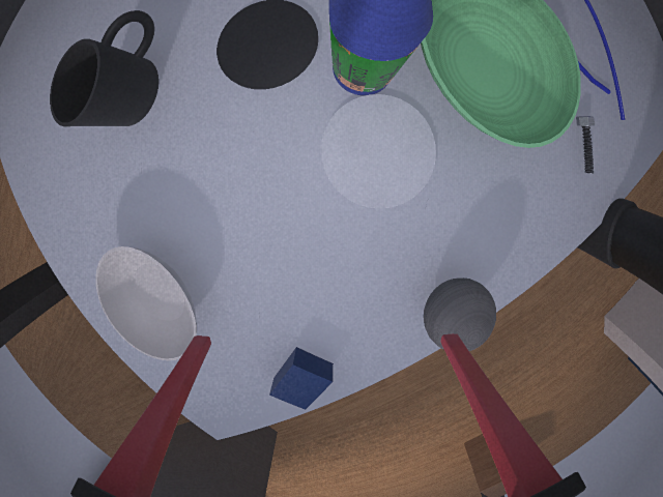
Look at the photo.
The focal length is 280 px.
Point column 535, row 176 has a depth from the camera of 21 centimetres.
The coaster at column 378, row 151 lies at roughly 20 centimetres from the camera.
The camera is separated from the mug at column 114, row 84 by 13 centimetres.
Between point column 250, row 414 and point column 421, row 216, the object deeper in the scene is point column 250, row 414.
Of the bottle at column 375, row 39 and the bowl at column 146, row 302, the more distant from the viewpoint is the bowl.
